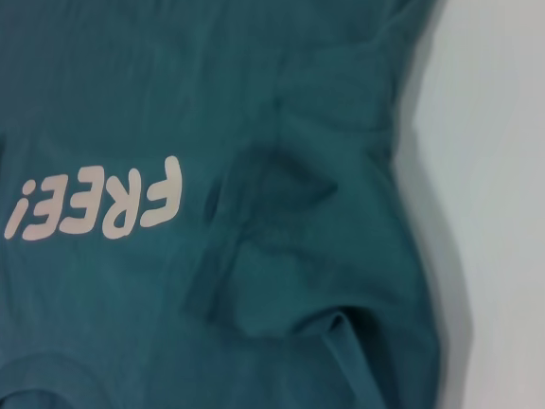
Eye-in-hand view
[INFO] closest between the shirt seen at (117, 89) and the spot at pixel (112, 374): the spot at pixel (112, 374)
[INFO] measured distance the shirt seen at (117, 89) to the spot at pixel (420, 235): 0.29 m
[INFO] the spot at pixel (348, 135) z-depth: 0.32 m
